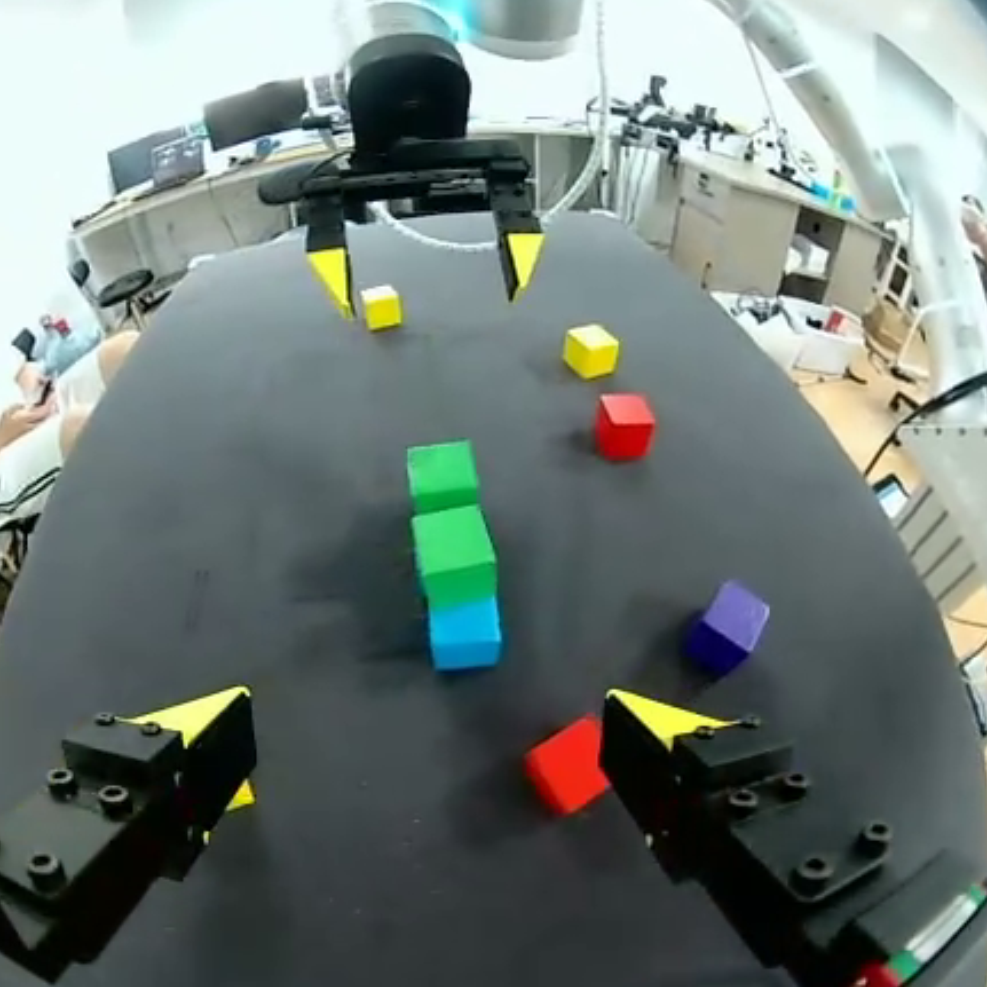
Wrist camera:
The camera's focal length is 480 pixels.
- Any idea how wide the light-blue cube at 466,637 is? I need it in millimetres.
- Around 30 millimetres, I'd say.
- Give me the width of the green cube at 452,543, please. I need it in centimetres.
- Approximately 3.1 centimetres.
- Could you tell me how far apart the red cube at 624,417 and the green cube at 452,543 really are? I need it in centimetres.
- Looks like 15.8 centimetres.
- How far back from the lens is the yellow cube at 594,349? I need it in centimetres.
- I'd say 33.1 centimetres.
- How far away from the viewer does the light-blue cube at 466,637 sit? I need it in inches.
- About 8.0 inches.
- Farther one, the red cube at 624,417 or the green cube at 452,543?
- The red cube, by depth.
